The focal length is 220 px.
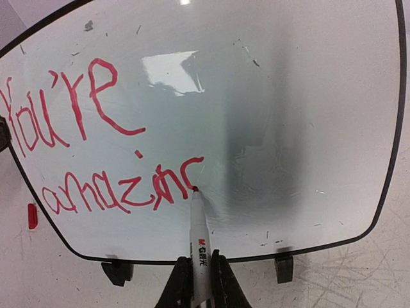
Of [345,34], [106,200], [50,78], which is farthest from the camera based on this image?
[106,200]

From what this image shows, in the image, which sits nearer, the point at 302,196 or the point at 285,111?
the point at 285,111

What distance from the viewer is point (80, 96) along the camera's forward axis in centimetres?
12.0

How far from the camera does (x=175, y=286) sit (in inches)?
2.67

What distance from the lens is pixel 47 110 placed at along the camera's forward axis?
0.126m

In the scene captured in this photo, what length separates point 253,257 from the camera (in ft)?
0.544

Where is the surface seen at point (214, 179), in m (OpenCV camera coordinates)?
(0.009, 0.015, 0.136)

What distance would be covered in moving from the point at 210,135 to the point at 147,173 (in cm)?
4.9

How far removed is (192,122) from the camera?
12.1 cm

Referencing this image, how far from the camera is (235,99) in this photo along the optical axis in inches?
4.42

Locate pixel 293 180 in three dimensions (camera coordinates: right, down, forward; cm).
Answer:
(5.9, 1.5, 13.0)

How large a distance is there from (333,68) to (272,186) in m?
0.080

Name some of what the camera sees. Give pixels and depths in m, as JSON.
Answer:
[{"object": "whiteboard", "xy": [308, 96], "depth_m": 0.106}]

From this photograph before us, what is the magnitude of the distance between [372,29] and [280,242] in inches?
6.24

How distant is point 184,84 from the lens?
0.111 meters

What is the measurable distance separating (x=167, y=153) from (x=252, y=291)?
149 mm

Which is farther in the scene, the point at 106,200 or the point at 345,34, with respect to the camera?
the point at 106,200

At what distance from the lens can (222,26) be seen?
0.313 feet
